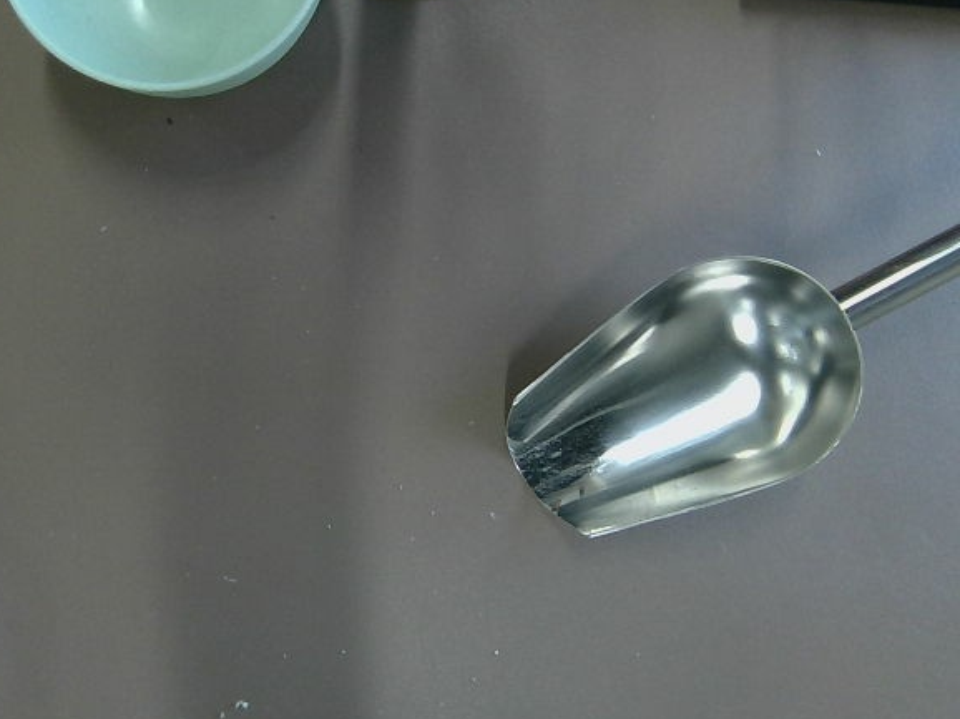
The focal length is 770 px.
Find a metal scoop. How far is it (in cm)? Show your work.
Pixel: (695, 396)
Edges: (708, 262), (781, 481)
Apparent size = sqrt((781 - 708)^2 + (481 - 262)^2) = 231 px
Real size: about 9.7 cm
Depth = focal length * real size / apparent size = 770 * 9.7 / 231 = 32.3 cm
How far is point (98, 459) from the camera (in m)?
0.351
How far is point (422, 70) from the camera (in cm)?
35.6
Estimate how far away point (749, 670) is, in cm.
34.8
